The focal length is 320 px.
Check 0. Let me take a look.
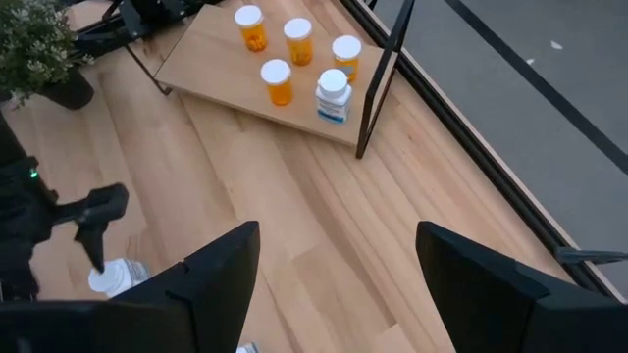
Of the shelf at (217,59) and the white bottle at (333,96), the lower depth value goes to the white bottle.
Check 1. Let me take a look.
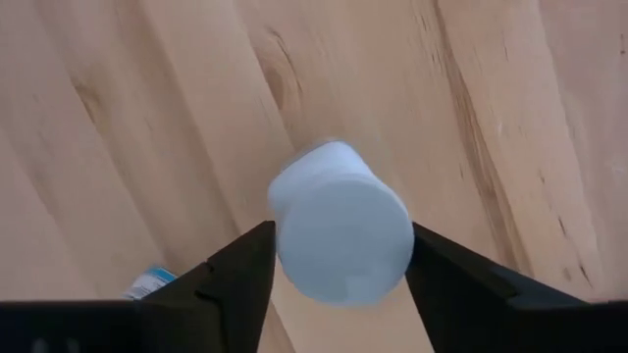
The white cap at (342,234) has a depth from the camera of 8.9 cm.
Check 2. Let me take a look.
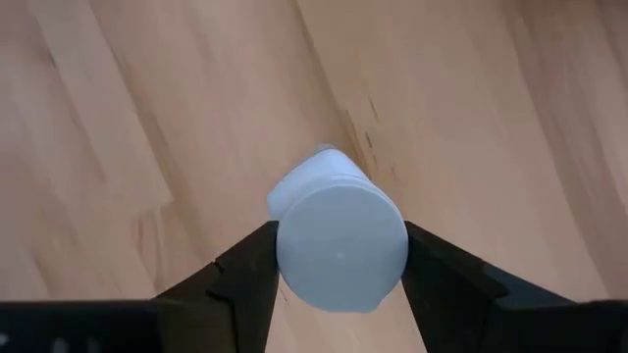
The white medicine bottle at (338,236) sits 9.3 cm from the camera.
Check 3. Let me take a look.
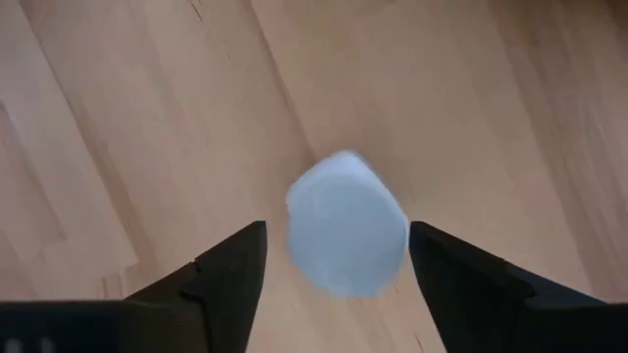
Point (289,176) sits 18.9 cm from the camera.
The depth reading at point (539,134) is 16.3 cm.
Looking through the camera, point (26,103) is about 21.5 cm away.
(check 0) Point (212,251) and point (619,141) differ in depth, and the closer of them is point (212,251).
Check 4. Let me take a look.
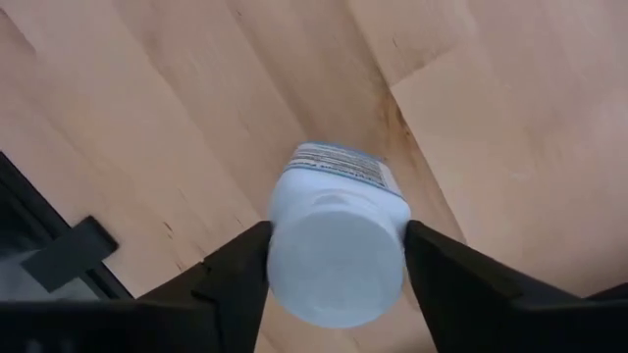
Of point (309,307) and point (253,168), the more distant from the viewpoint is point (253,168).
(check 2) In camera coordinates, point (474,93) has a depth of 19.9 cm.
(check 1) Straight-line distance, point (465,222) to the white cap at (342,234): 11.7 cm.
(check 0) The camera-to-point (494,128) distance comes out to 148.8 cm.
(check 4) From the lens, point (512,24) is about 13.9 cm away.
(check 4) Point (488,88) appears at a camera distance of 14.8 cm.
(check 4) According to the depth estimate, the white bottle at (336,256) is 8.8 cm from the camera.
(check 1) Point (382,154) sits 16.9 cm from the camera.
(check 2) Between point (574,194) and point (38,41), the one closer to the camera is point (574,194).
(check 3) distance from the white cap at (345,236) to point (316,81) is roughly 10.7 cm
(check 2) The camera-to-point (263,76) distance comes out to 21.8 cm.
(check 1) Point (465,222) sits 17.6 cm from the camera.
